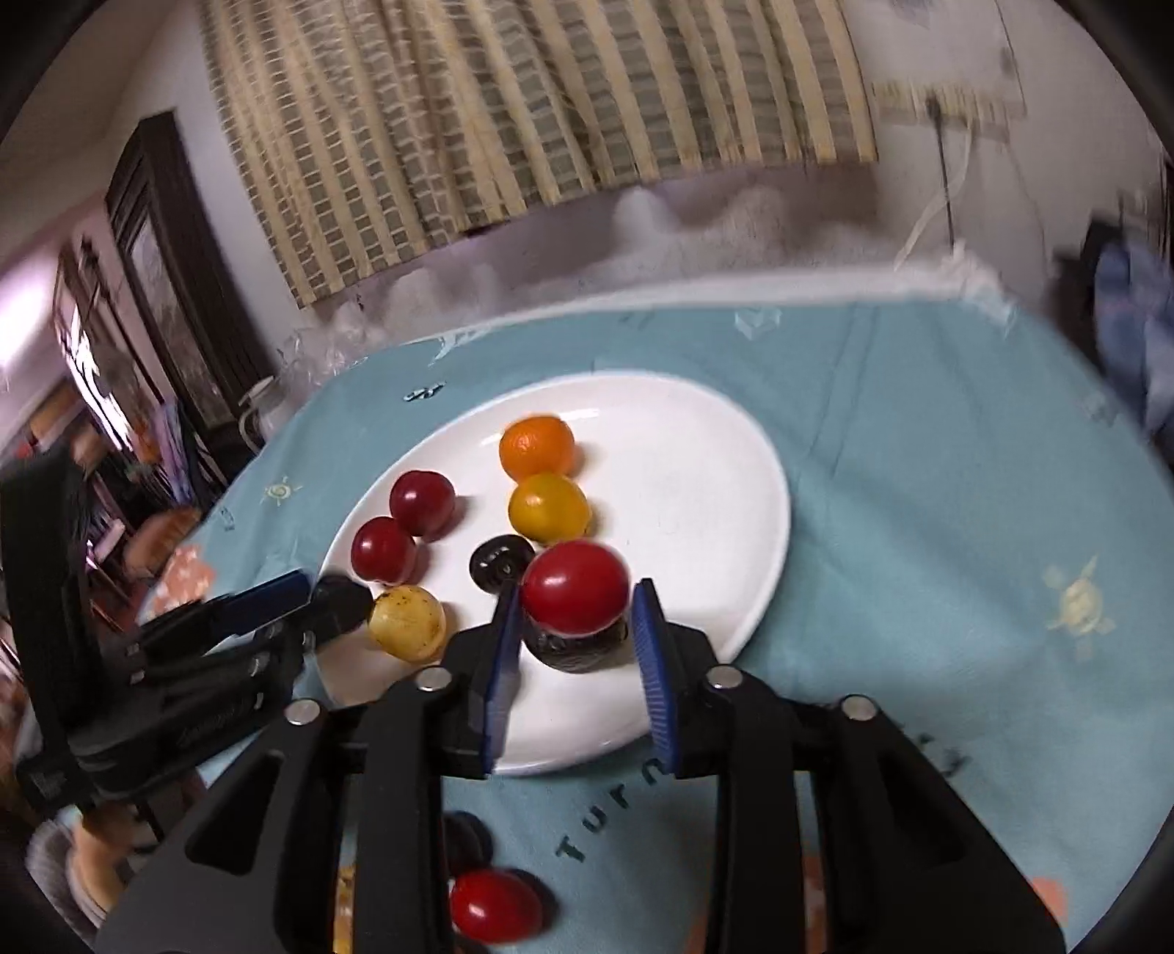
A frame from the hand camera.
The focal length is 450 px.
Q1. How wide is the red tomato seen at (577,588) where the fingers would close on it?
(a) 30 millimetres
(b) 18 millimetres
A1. a

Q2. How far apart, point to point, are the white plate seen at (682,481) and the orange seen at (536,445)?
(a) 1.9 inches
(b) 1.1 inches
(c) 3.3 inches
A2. c

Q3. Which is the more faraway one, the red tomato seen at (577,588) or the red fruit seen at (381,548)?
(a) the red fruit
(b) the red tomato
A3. a

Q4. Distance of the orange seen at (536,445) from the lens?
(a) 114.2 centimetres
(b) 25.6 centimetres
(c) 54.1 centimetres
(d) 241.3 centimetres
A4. b

